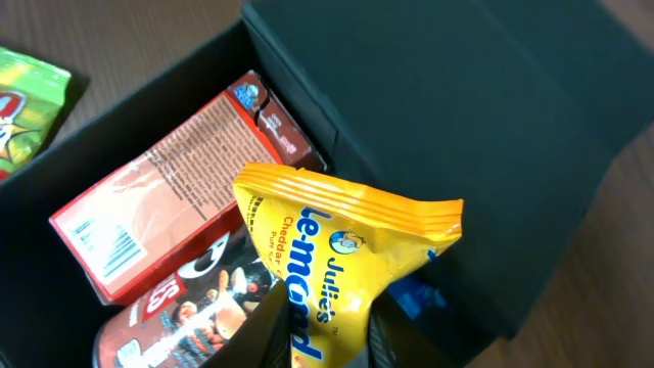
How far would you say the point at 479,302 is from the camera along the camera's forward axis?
0.147 metres

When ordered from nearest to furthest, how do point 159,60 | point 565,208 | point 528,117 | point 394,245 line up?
1. point 394,245
2. point 565,208
3. point 528,117
4. point 159,60

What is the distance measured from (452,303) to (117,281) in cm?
17.5

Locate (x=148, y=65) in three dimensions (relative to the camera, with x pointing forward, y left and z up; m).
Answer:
(0.245, 0.131, 0.087)

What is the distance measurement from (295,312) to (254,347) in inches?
0.85

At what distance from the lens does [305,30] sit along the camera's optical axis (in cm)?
17.1

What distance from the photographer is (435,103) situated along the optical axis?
18.9cm

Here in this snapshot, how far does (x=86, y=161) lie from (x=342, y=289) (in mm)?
158

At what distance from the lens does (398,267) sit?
7.7 cm

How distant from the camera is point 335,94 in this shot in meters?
0.162

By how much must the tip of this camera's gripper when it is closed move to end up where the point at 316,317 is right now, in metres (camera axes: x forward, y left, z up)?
(-0.015, 0.002, 0.002)

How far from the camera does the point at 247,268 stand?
0.157 m

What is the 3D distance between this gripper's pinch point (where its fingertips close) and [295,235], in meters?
0.025

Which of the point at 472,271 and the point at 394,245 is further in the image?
the point at 472,271

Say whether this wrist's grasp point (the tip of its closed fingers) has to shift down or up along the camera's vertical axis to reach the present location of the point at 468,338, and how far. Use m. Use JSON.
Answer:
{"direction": "down", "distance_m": 0.037}

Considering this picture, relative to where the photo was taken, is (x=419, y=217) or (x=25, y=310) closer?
(x=419, y=217)

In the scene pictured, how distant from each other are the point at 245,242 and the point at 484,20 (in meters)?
0.239

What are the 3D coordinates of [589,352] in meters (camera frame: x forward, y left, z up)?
(0.219, -0.177, -0.113)

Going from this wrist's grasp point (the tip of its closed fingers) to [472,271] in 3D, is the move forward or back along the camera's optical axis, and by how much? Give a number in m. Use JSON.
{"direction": "forward", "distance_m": 0.053}

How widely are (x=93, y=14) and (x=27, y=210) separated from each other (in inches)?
6.57

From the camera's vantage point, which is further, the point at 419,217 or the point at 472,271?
the point at 472,271

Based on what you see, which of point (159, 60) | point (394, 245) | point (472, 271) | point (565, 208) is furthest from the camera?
point (159, 60)

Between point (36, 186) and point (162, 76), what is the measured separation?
8.3 cm

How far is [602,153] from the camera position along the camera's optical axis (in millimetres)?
237

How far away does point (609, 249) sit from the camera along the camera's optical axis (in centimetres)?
22.9

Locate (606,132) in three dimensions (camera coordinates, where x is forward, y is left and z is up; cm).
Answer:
(23.9, -20.6, 3.7)

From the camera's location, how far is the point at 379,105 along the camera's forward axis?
0.170 m
